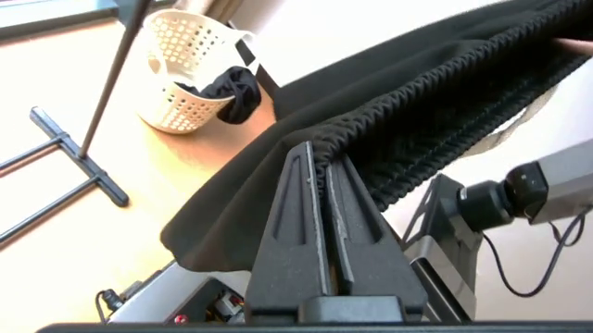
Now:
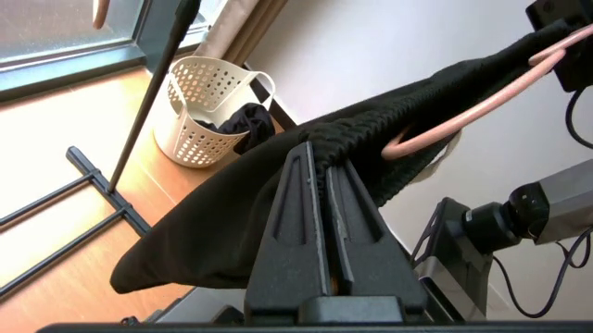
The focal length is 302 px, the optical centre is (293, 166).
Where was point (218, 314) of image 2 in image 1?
[200, 286]
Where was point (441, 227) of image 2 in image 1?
[436, 205]
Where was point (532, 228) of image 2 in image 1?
[528, 208]
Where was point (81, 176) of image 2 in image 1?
[47, 139]
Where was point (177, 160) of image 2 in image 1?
[156, 125]
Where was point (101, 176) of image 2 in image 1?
[70, 140]
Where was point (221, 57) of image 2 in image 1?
[205, 13]
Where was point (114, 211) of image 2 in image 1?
[87, 178]
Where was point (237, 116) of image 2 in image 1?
[221, 79]
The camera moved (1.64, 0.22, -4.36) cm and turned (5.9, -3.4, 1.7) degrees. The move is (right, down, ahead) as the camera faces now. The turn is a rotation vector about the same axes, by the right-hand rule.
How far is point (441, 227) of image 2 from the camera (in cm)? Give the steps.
Same point in image 1: (436, 205)
Lens distortion: small
Without the rotation = (436, 205) rotated by (-5.9, 3.4, -1.7) degrees = (463, 234)
Shift in x = 463 - 441 = 22 px
Pixels from centre = 463 - 293 = 170 px
Depth = (focal length · move right - pixels from centre · move ahead) / shift = (302 · 1.64 - 170 · (-4.36)) / 22 = (495.28 - (-741.2)) / 22 = 1236.48 / 22 = 56.2 cm
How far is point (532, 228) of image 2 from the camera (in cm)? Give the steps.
Same point in image 1: (528, 208)
Lens distortion: small
Without the rotation = (528, 208) rotated by (-5.9, 3.4, -1.7) degrees = (565, 235)
Shift in x = 565 - 532 = 33 px
Pixels from centre = 565 - 293 = 272 px
Depth = (focal length · move right - pixels from centre · move ahead) / shift = (302 · 1.64 - 272 · (-4.36)) / 33 = (495.28 - (-1185.92)) / 33 = 1681.2 / 33 = 50.9 cm
